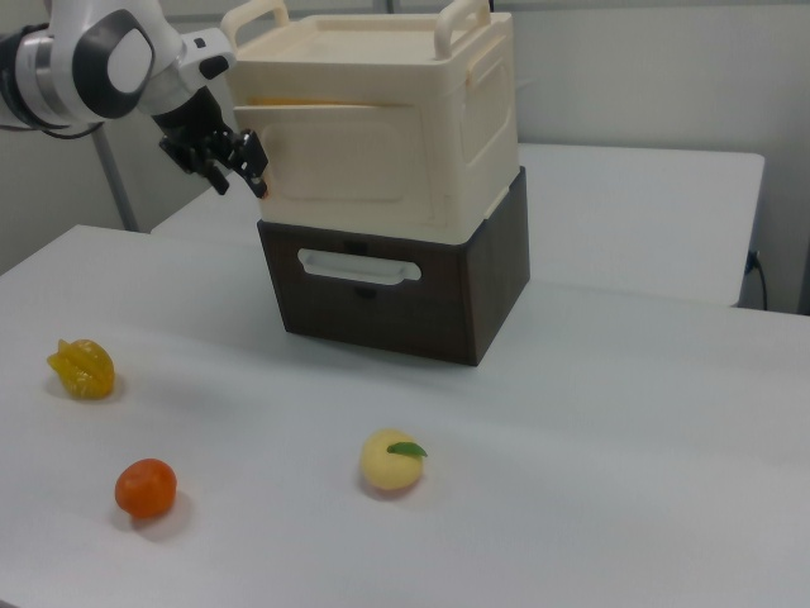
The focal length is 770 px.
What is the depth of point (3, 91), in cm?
77.2
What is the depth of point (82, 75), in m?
0.738
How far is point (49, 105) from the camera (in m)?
0.765
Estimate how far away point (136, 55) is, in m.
0.776
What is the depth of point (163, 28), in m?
0.838
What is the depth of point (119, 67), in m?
0.759
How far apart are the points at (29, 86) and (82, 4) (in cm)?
9.6
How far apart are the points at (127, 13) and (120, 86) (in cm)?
8.3
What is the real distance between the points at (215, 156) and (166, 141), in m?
0.080
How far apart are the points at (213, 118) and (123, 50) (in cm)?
17.3
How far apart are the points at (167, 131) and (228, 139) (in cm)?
7.2
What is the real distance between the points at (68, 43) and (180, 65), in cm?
14.2
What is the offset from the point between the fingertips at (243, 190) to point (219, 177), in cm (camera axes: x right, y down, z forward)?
-3.2, -1.7, -0.3
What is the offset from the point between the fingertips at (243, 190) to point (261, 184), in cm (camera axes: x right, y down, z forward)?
3.0, -0.3, -3.3
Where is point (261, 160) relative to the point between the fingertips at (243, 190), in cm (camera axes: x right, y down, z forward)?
3.6, -3.0, -6.2
